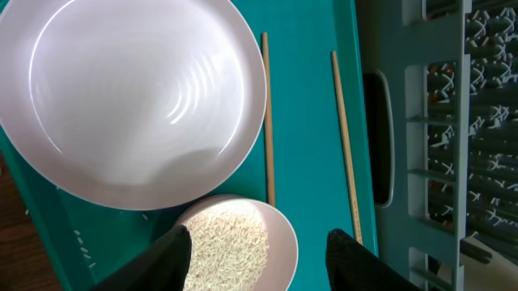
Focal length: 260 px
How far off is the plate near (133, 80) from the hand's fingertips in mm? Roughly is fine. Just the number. 171
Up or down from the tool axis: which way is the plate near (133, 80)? up
